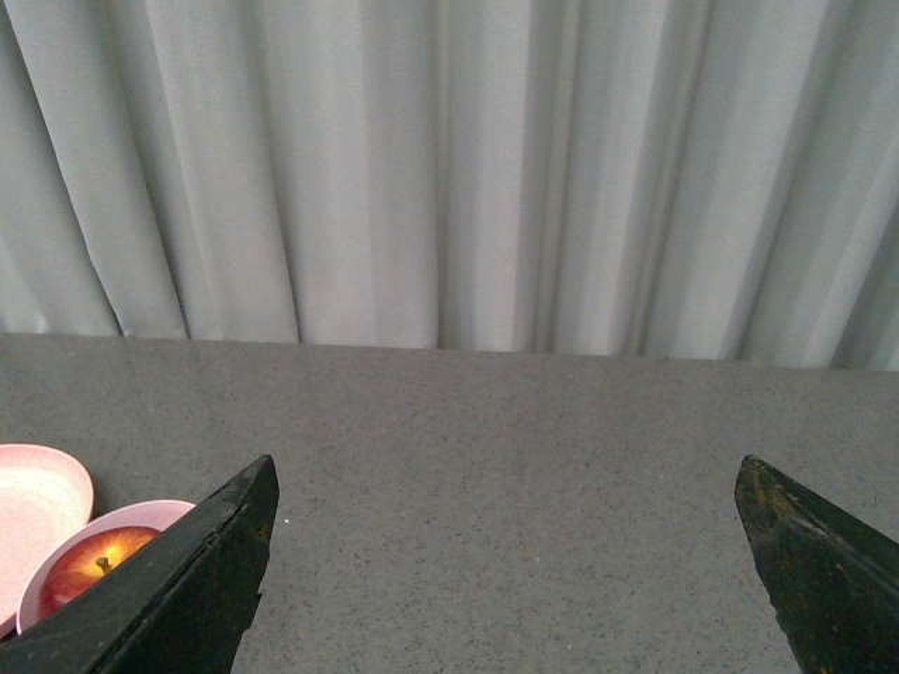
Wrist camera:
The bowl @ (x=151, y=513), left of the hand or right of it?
left

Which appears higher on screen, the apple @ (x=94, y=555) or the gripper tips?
the gripper tips

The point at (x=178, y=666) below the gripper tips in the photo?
yes

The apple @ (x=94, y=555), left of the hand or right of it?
left

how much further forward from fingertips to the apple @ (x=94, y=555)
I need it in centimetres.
16.7

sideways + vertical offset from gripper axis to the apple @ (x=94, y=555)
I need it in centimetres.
left: 24.0, down: 23.1

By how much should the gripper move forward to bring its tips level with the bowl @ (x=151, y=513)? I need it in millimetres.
214

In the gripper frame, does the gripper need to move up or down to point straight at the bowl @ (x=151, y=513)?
down

